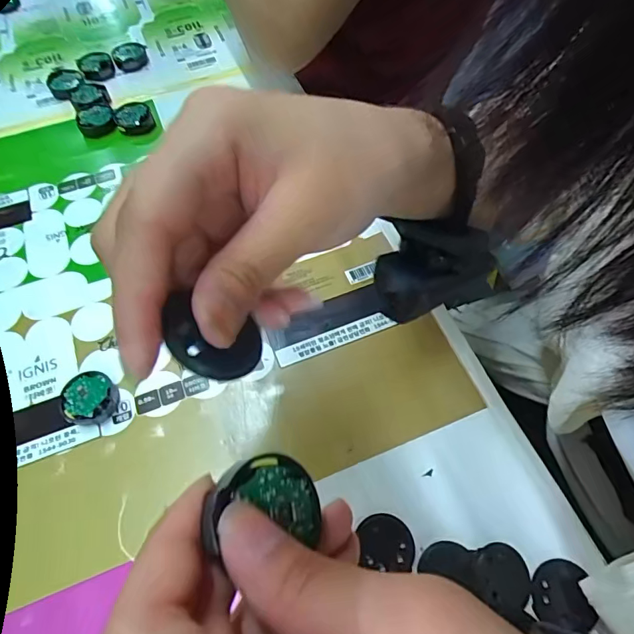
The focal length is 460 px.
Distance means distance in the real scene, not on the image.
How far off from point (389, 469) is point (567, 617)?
0.332 feet

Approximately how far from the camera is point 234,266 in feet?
0.410

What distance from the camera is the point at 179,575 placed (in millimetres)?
93

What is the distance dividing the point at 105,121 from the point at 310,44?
6.92 inches

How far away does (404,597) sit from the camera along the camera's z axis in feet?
0.279

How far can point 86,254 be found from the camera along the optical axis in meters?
0.317

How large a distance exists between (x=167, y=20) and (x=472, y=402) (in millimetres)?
464

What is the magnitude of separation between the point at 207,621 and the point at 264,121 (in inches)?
4.72

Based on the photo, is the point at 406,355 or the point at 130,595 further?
the point at 406,355

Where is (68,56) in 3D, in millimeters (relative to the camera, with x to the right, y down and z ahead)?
(-233, -244, 431)

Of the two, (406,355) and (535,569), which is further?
(406,355)

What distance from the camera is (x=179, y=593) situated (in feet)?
0.296

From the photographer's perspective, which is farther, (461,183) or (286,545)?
(461,183)

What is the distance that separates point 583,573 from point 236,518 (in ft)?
0.641

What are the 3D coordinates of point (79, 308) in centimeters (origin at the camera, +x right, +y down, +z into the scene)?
(-15.5, -0.5, 29.9)

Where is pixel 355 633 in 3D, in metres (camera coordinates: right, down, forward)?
(0.007, 0.056, 0.082)

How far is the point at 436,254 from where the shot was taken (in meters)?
0.215

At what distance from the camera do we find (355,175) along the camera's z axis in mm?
140

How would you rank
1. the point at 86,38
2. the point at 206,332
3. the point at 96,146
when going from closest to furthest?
1. the point at 206,332
2. the point at 96,146
3. the point at 86,38

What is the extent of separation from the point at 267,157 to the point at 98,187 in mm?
274

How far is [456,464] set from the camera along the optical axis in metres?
0.247

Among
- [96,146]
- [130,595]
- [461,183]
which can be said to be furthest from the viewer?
[96,146]

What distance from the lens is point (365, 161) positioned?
0.142 meters
